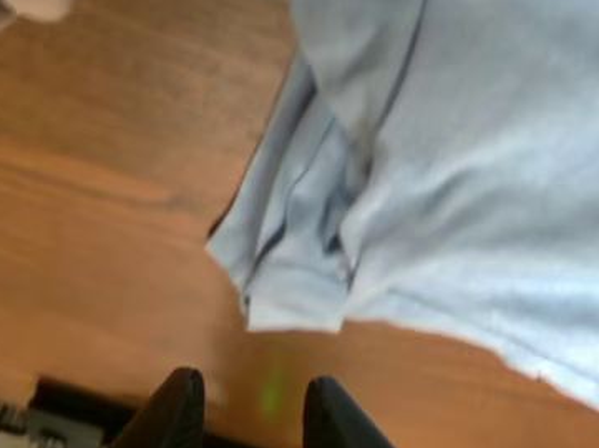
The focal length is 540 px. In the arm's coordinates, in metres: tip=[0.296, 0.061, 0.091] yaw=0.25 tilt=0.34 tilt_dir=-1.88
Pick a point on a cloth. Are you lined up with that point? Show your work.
Cloth: pixel (511, 194)
Where the gripper would land: (312, 115)
Gap right in the image: about 0.058 m
Gap up in the image: about -0.009 m
Image right, in the arm's axes = (cos(yaw), sin(yaw)) = (cos(0.25), sin(0.25)) = (0.969, 0.247)
Image up, in the arm's axes = (-sin(yaw), cos(yaw)) = (-0.247, 0.969)
Move = gap right * image right + gap up * image up = 0.058 * (0.969, 0.247) + (-0.009) * (-0.247, 0.969) = (0.058, 0.006) m
New position = tip + move = (0.296, 0.061) + (0.058, 0.006) = (0.354, 0.067) m
Distance to move = sqrt(0.058^2 + 0.006^2) = 0.058 m
Lined up (within 0.02 m)? 0.058 >= 0.02, so no
